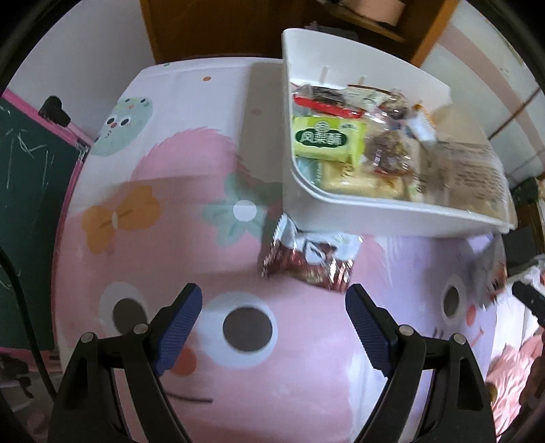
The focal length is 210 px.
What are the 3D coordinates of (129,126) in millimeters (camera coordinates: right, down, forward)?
(-188, -140, 207)

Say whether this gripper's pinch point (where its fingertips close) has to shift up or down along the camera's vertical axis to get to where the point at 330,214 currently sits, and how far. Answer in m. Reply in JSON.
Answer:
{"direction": "up", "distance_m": 0.045}

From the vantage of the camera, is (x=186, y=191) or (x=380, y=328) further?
(x=186, y=191)

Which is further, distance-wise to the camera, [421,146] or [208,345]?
[421,146]

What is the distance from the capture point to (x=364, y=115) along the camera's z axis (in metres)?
0.18

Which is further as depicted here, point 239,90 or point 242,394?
point 239,90

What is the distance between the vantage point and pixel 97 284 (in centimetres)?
15.4

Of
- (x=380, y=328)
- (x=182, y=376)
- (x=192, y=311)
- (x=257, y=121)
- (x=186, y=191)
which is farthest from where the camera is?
(x=257, y=121)

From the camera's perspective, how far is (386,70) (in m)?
0.20

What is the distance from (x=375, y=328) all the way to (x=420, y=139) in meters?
0.25

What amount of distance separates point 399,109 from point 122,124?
1.265ft

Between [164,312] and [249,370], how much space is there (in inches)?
4.34

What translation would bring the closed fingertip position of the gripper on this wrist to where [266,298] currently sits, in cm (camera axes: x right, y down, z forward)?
(-0.3, 2.1, 3.7)

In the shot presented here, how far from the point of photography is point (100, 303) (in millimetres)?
149

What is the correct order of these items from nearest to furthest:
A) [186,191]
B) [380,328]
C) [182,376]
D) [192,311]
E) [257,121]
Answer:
1. [380,328]
2. [192,311]
3. [182,376]
4. [186,191]
5. [257,121]

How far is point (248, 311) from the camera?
16.3cm

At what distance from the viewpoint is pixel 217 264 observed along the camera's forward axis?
0.564 feet

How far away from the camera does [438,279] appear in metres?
0.18

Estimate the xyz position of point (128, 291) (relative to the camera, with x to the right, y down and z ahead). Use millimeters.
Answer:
(-133, 56, 157)

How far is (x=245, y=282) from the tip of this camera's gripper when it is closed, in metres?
0.04

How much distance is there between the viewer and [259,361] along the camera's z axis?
0.15 metres

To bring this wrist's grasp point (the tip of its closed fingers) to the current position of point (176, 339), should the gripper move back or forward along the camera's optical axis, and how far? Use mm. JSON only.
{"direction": "back", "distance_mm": 53}

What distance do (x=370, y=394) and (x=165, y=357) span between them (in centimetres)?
19.9

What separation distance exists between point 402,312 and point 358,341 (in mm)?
58

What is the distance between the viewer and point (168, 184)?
188 mm

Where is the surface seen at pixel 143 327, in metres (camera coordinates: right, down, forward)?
(-0.053, 0.041, 0.069)

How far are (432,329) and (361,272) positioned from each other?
0.410ft
